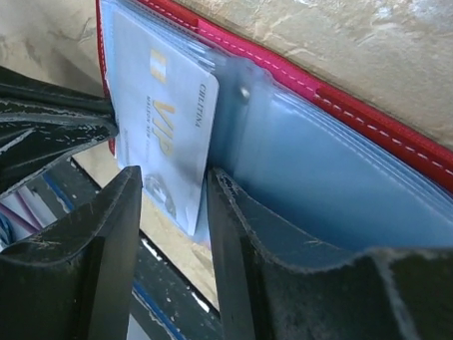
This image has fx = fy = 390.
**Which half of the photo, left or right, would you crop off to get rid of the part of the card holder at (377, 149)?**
Right.

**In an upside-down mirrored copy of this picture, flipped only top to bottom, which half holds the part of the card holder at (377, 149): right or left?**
Right.

